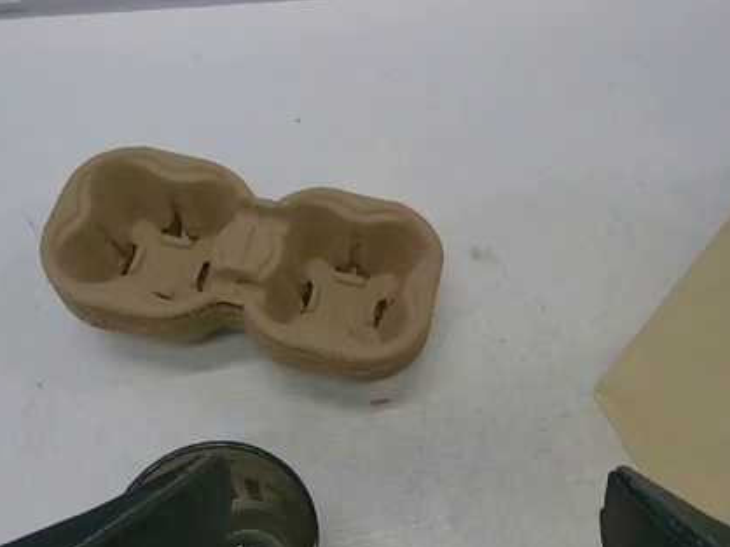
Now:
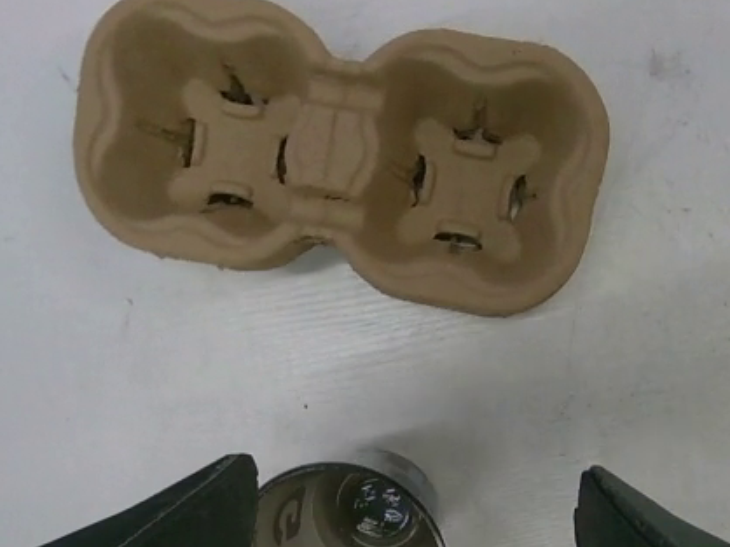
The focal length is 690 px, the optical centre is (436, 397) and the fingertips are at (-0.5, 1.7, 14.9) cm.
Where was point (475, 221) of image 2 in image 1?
[349, 325]
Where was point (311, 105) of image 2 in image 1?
[235, 223]
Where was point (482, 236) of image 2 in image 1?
[354, 331]
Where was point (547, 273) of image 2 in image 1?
[402, 335]
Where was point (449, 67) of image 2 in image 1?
[335, 209]
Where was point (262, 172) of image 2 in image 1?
[185, 282]
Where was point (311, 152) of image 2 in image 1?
[232, 248]
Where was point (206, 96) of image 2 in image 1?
[150, 232]
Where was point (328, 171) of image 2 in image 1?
[244, 260]
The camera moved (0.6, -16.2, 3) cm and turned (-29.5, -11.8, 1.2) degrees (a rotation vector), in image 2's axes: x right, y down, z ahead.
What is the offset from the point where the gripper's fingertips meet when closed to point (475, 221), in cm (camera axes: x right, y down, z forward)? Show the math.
In image 1: (349, 325)
Lens distortion: small
Corrected for the turn = (349, 325) rotated by (29.5, 11.8, -1.2) degrees = (486, -93)
Parallax in y = -93 − 221 = -314 px
Pixels from centre = -93 − 397 = -490 px
Depth = (focal length × move down − pixels from centre × move ahead) / parallax = (690 × (-16.2) − (-490) × 3) / (-314) = (-11178 − (-1470)) / (-314) = -9708 / (-314) = 30.9 cm
Right of the camera = (x − centre x) × depth / focal length = (475 − 436) × 30.9 / 690 = 1.7 cm
Down from the camera = (y − centre y) × depth / focal length = (221 − 397) × 30.9 / 690 = -7.9 cm
From the fingertips = (right, down, depth) − fingertips = (1.7, -7.9, 30.9) − (-0.5, 1.7, 14.9) = (2.2, -9.6, 16.0) cm
Is that point where the fingertips would close? no
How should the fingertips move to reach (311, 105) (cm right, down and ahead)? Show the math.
In image 1: (235, 223)
Lens distortion: small
Corrected for the turn = (235, 223) rotated by (29.5, 11.8, -1.2) degrees = (337, -235)
Parallax in y = -235 − 105 = -340 px
Pixels from centre = -235 − 397 = -632 px
Depth = (focal length × move down − pixels from centre × move ahead) / parallax = (690 × (-16.2) − (-632) × 3) / (-340) = (-11178 − (-1896)) / (-340) = -9282 / (-340) = 27.3 cm
Right of the camera = (x − centre x) × depth / focal length = (311 − 436) × 27.3 / 690 = -4.9 cm
Down from the camera = (y − centre y) × depth / focal length = (105 − 397) × 27.3 / 690 = -11.6 cm
From the fingertips = (right, down, depth) − fingertips = (-4.9, -11.6, 27.3) − (-0.5, 1.7, 14.9) = (-4.4, -13.3, 12.4) cm
Is that point where the fingertips would close? no
